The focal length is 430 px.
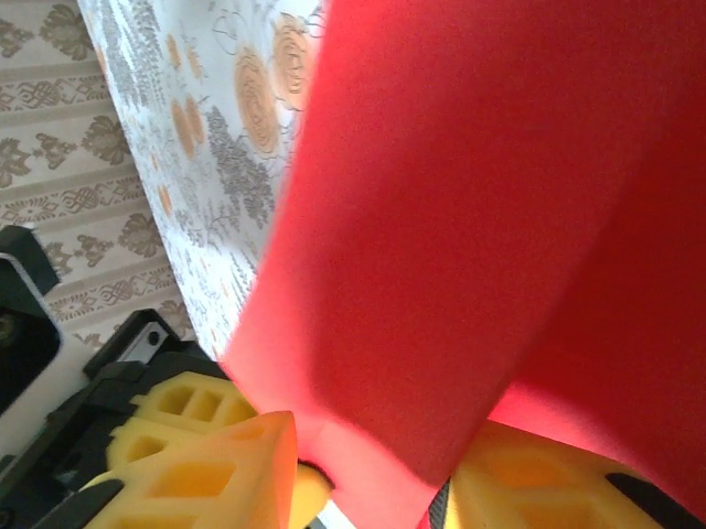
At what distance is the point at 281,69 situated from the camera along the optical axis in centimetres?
14.9

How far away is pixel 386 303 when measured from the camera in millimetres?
81

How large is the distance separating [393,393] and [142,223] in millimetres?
662

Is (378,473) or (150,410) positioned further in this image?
(150,410)

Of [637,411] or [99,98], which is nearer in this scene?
[637,411]

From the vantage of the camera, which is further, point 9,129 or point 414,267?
point 9,129

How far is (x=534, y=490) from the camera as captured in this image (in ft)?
0.20

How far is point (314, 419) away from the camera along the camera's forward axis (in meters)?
0.10

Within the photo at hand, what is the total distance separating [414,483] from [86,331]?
2.227 feet

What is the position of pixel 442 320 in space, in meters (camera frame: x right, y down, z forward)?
(0.015, 0.010, 0.074)

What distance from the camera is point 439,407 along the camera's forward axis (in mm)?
78

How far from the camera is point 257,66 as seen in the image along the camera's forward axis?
0.539ft

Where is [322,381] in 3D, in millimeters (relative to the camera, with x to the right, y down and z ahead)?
(-8, 27, 97)

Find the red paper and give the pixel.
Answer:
(496, 198)

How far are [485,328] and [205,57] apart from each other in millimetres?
204

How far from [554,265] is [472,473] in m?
0.03

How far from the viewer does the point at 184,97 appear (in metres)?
0.27

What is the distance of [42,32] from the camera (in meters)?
0.56
